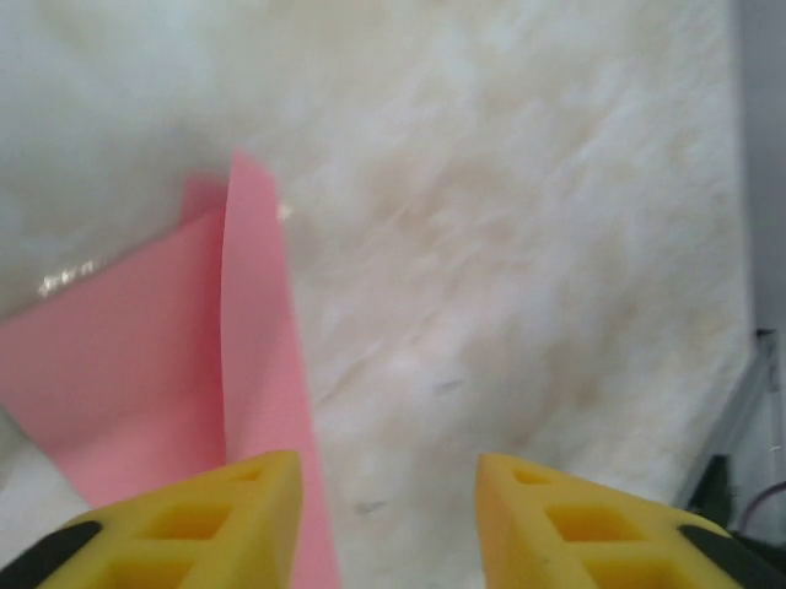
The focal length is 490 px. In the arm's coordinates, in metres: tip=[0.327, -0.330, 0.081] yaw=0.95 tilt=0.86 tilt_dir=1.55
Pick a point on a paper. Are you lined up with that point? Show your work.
Paper: at (156, 373)
Spot straight below the gripper: (245, 417)
Offset right in the image ≈ -0.024 m
Offset up in the image ≈ 0.015 m
Image right, in the arm's axes = (cos(yaw), sin(yaw)) = (cos(0.95), sin(0.95)) = (0.582, 0.813)
Image up, in the arm's axes = (-sin(yaw), cos(yaw)) = (-0.813, 0.582)
Move = offset right × image right + offset up × image up = -0.024 × (0.582, 0.813) + 0.015 × (-0.813, 0.582) = (-0.026, -0.011) m
New position = tip + move = (0.327, -0.330) + (-0.026, -0.011) = (0.301, -0.341) m
Length of the move = √((-0.026)² + (-0.011)²) = 0.028 m
Lined up (within 0.02 m)? 0.028 ≥ 0.02, so no
